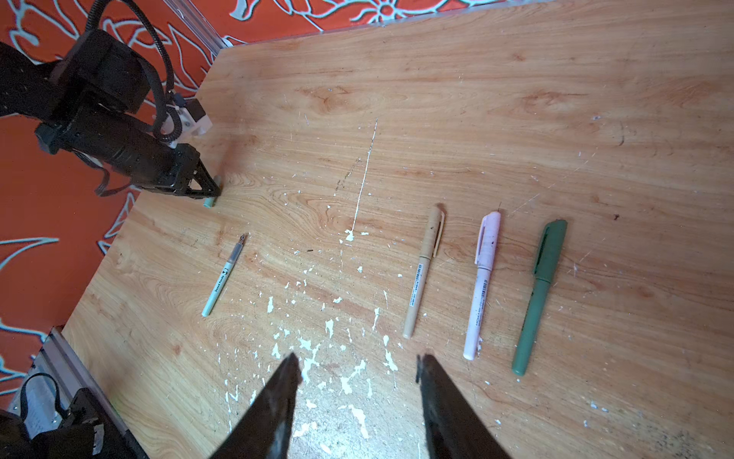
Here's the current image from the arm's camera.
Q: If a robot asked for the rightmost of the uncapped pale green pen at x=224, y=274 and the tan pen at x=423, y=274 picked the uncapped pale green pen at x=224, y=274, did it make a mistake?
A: yes
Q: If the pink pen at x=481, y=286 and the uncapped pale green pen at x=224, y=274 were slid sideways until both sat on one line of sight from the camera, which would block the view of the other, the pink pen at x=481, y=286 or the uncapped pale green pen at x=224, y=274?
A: the pink pen
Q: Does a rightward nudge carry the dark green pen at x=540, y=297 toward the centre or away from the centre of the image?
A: away from the centre
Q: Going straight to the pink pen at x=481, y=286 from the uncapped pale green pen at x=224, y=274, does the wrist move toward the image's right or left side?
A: right
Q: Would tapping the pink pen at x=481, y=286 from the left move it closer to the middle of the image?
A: no
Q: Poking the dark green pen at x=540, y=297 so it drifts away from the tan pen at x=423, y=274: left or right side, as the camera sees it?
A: left
